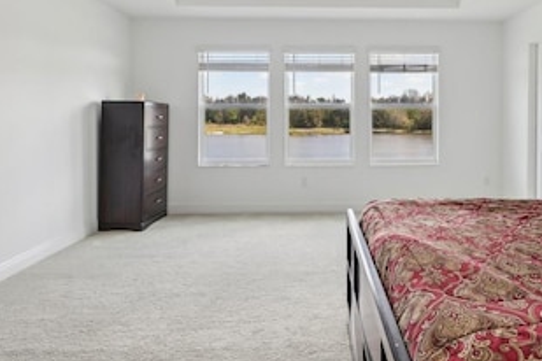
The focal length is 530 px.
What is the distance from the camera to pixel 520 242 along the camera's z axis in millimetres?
2043

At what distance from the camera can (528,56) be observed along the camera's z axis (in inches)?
219

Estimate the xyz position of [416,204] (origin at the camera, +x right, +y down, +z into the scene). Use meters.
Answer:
(0.80, 0.12, 2.87)

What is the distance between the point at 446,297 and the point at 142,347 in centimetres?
199

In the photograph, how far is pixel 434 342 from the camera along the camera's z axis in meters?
1.25

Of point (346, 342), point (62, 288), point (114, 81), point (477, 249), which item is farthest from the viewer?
point (114, 81)

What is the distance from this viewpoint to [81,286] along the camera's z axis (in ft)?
13.4

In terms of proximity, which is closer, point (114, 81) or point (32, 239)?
point (32, 239)

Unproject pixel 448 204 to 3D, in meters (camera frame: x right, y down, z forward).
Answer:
(0.98, 0.13, 2.87)

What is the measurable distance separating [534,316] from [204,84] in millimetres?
5823

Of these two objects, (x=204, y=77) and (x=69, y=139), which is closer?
(x=69, y=139)

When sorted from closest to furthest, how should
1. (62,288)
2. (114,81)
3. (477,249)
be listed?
(477,249), (62,288), (114,81)

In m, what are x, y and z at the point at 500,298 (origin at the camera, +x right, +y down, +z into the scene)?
(0.64, 0.32, 1.46)

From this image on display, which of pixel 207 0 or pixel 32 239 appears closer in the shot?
pixel 32 239

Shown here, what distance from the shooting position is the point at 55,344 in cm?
312

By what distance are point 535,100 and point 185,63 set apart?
13.7 feet

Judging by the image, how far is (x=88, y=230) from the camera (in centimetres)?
575

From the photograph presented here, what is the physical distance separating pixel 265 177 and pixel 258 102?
95 centimetres

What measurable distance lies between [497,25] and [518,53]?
68 cm

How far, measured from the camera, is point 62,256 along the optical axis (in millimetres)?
4911

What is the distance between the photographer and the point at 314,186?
674cm

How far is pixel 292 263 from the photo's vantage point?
446 centimetres

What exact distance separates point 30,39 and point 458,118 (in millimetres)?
4789
